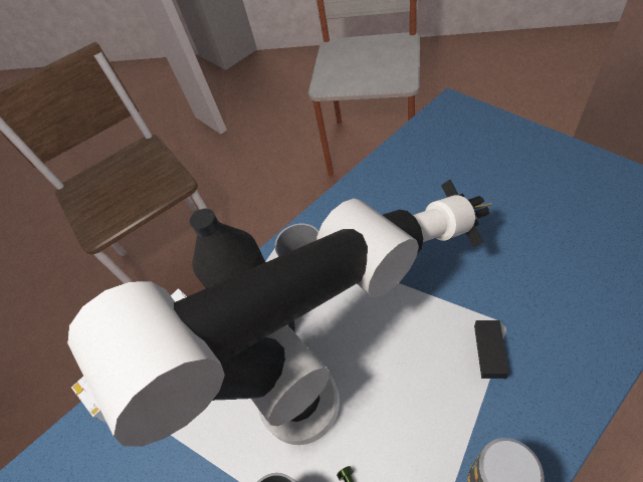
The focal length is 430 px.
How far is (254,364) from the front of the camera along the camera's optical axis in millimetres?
445

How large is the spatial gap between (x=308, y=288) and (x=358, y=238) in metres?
0.106

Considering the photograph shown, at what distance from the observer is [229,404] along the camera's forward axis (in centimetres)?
68.5

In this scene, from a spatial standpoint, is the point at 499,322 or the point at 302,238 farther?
the point at 302,238

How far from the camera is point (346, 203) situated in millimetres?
568

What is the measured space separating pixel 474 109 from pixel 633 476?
44.26 inches

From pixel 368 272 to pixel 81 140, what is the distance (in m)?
1.481

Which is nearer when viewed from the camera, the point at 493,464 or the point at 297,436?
the point at 493,464

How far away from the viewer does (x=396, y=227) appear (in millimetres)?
552

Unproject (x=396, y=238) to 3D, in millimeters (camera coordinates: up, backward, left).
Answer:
(3, -525, -91)

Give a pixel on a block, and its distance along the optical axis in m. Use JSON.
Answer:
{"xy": [490, 349], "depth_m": 0.647}

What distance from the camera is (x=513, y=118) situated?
95.4 centimetres

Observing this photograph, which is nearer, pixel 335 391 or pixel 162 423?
pixel 162 423

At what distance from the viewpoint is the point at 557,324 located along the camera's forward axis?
2.218 feet

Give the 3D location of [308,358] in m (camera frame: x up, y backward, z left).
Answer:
(-0.139, -0.509, 0.015)

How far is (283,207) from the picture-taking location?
202.6 cm

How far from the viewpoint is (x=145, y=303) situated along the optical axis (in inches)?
14.08

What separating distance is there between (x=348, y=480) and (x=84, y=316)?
41.6 cm
